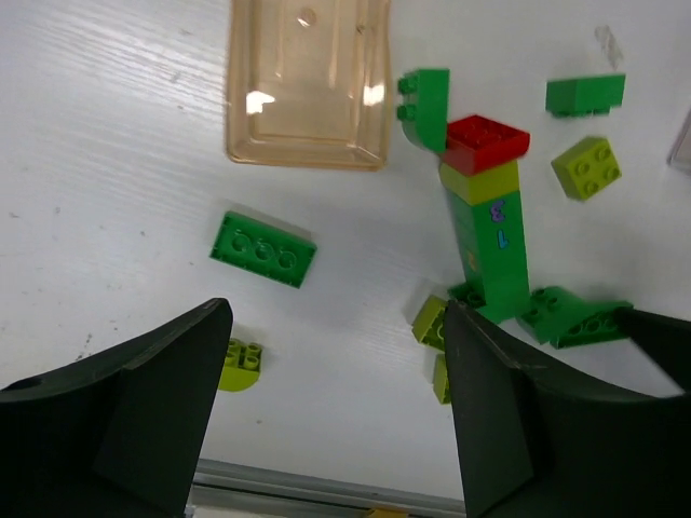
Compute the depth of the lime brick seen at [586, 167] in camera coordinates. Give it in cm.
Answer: Estimated at 28.0 cm.
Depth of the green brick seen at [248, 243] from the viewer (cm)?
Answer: The depth is 27.5 cm.
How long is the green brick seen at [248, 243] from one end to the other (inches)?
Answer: It comes to about 2.5 in.
